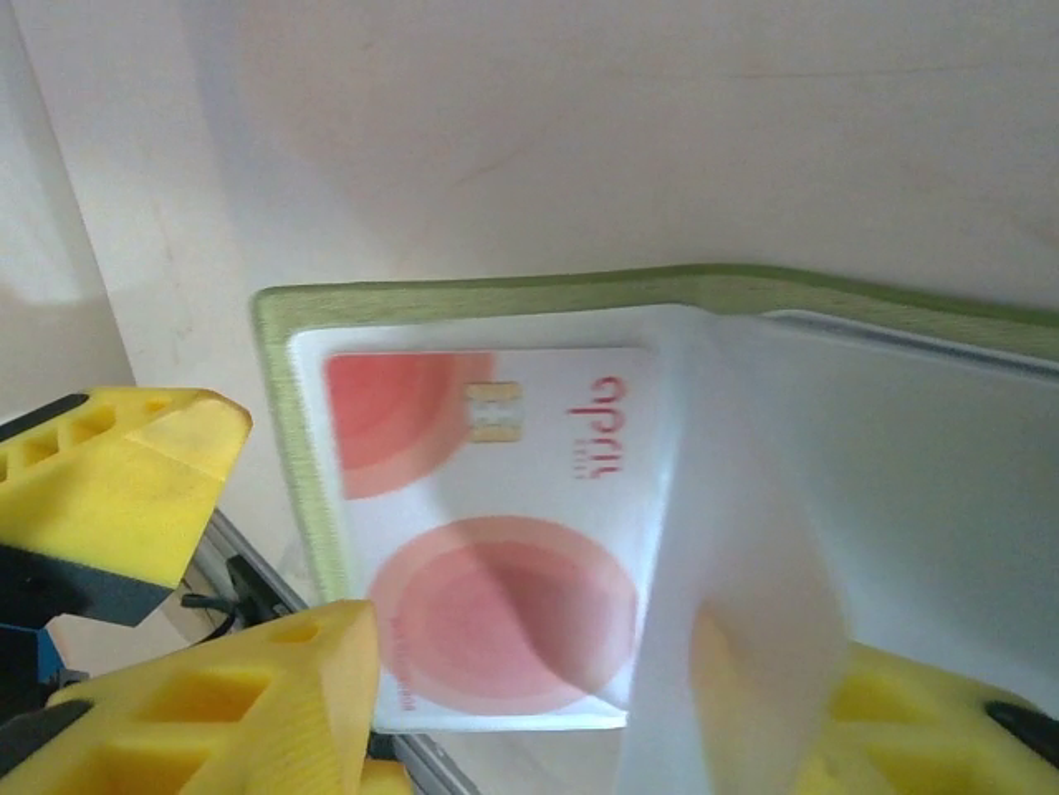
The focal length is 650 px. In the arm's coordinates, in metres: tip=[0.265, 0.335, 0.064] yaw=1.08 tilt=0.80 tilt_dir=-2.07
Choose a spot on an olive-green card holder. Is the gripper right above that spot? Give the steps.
Olive-green card holder: pixel (301, 449)
Spot straight below the gripper: (674, 529)
Gap right in the image ≈ -0.046 m
Gap up in the image ≈ 0.014 m
Image right, in the arm's axes = (cos(yaw), sin(yaw)) = (cos(1.08), sin(1.08)) = (0.471, 0.882)
Image up, in the arm's axes = (-sin(yaw), cos(yaw)) = (-0.882, 0.471)
Move = gap right · image right + gap up · image up = -0.046 · (0.471, 0.882) + 0.014 · (-0.882, 0.471) = (-0.034, -0.034) m
Goal = tip + move = (0.265, 0.335) + (-0.034, -0.034) = (0.231, 0.301) m
Distance to move = √((-0.034)² + (-0.034)²) = 0.048 m
Lined up (within 0.02 m)? 0.048 ≥ 0.02, so no
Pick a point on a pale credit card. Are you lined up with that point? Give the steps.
Pale credit card: pixel (498, 530)
Spot straight below the gripper: (674, 529)
Gap right in the image ≈ -0.023 m
Gap up in the image ≈ -0.003 m
Image right, in the arm's axes = (cos(yaw), sin(yaw)) = (cos(1.08), sin(1.08)) = (0.471, 0.882)
Image up, in the arm's axes = (-sin(yaw), cos(yaw)) = (-0.882, 0.471)
Move = gap right · image right + gap up · image up = -0.023 · (0.471, 0.882) + (-0.003) · (-0.882, 0.471) = (-0.008, -0.022) m
Goal = tip + move = (0.265, 0.335) + (-0.008, -0.022) = (0.257, 0.313) m
Distance to move = √((-0.008)² + (-0.022)²) = 0.023 m
Lined up (within 0.02 m)? 0.023 ≥ 0.02, so no
